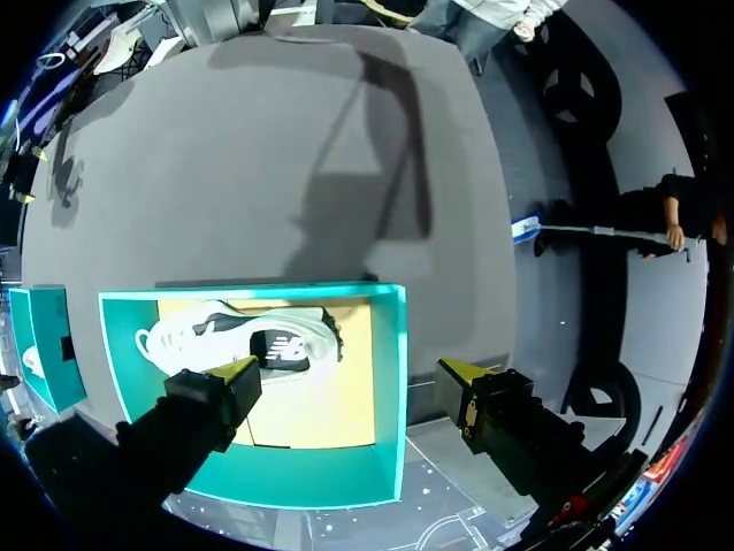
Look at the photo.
(1) Under 91 cm from the camera, the spot at x=438, y=124? (yes/no)
Solution: Yes
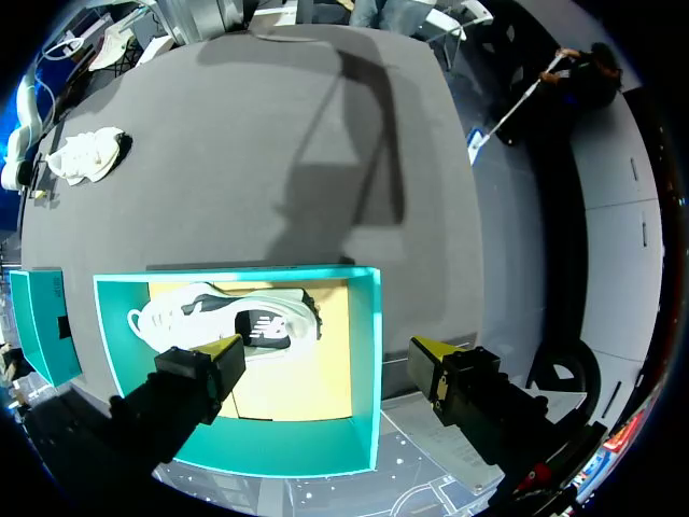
(2) Under 80 cm from the camera, the spot at x=397, y=376? (yes/no)
Solution: Yes
